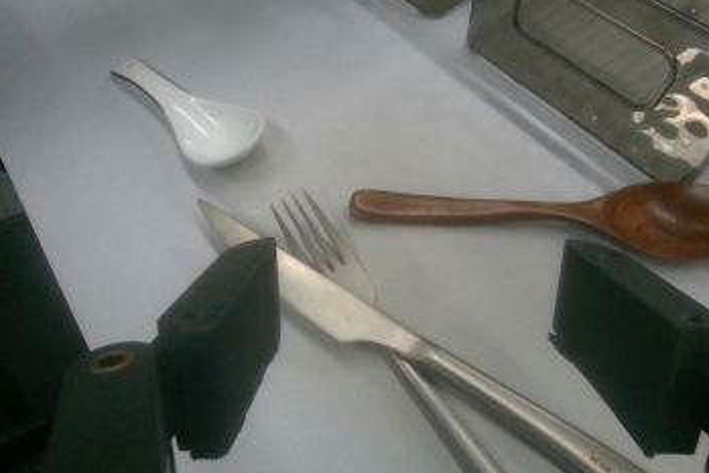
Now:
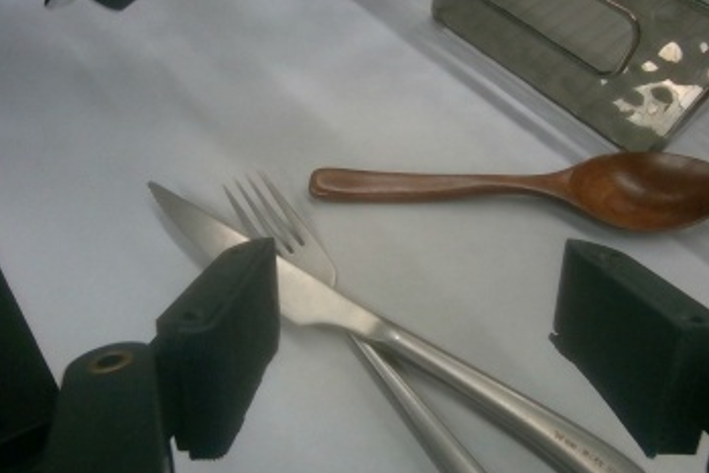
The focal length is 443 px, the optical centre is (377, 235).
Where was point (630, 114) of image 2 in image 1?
[663, 145]
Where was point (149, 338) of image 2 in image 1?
hidden
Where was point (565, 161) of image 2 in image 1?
[598, 189]
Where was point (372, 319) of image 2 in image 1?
[412, 339]
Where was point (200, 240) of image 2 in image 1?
hidden
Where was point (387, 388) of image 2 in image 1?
[424, 405]
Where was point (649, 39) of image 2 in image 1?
[684, 75]
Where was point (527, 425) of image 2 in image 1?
[561, 446]
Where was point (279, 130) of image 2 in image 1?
[320, 152]
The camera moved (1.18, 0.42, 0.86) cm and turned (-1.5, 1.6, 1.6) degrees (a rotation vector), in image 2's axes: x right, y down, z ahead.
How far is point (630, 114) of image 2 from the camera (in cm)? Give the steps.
Same point in image 1: (663, 145)
Lens distortion: small
With the camera's turn undone = (663, 145) rotated by (1.5, -1.6, -1.6) degrees = (645, 127)
Parallax in x = 645 - 630 = 15 px
Pixels from centre = 645 - 377 = 268 px
Depth = (focal length * move right - pixels from centre * move ahead) / parallax = (443 * 1.18 - 268 * 0.86) / 15 = (522.74 - 230.48) / 15 = 292.26 / 15 = 19.5 cm
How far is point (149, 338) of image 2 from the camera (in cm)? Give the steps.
Same point in image 1: hidden, so can't triangulate
Estimated depth ≈ 18.3 cm
